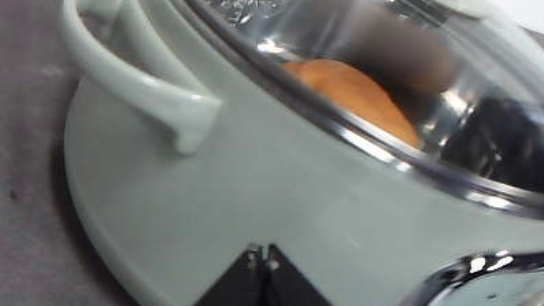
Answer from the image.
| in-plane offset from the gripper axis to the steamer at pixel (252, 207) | left: 0.003 m, then down: 0.027 m |
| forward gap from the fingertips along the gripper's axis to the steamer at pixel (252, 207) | 0.080 m |
